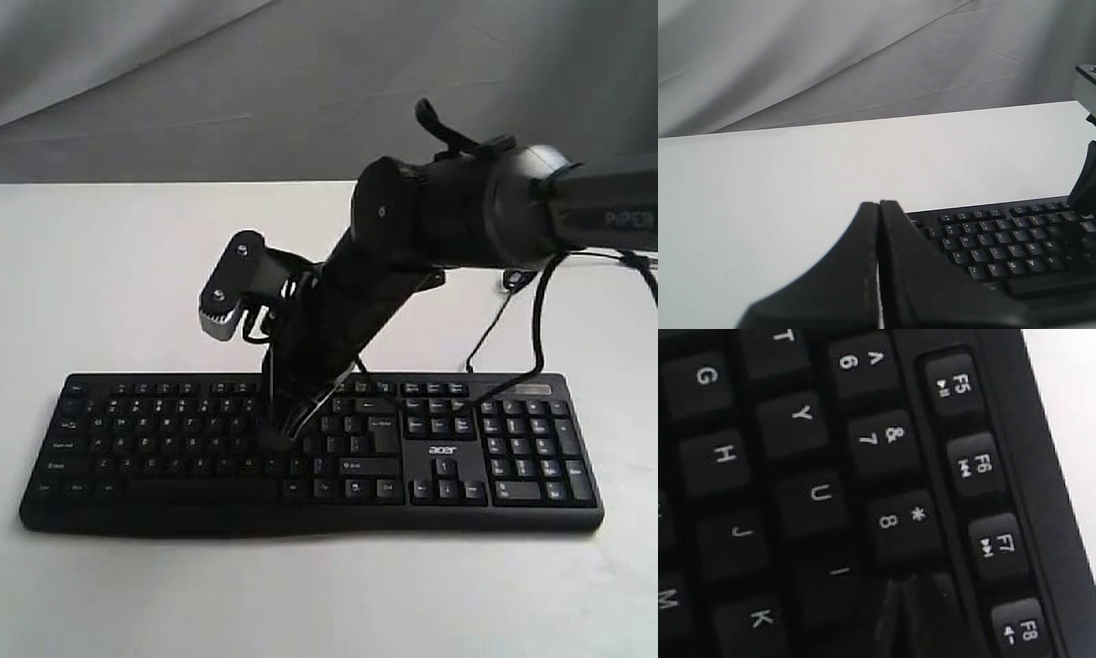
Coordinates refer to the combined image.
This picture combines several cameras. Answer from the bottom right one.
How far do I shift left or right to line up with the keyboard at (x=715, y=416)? left 0.041 metres
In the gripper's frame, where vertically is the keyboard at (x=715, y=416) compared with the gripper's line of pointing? up 0.037 metres
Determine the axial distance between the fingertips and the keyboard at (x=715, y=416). 0.040 metres
